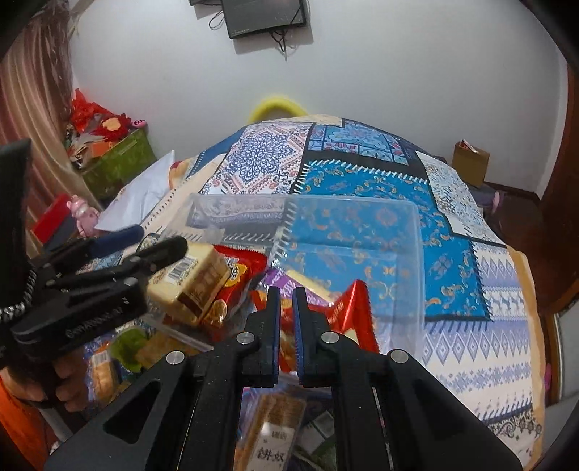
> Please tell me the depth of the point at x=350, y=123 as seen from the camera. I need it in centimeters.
It's 46.4cm away.
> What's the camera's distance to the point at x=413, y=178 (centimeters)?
The camera is 32.3cm from the point at x=413, y=178.
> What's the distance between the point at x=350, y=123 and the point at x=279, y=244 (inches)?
Estimated: 15.0in.
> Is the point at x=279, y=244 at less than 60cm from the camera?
Yes.
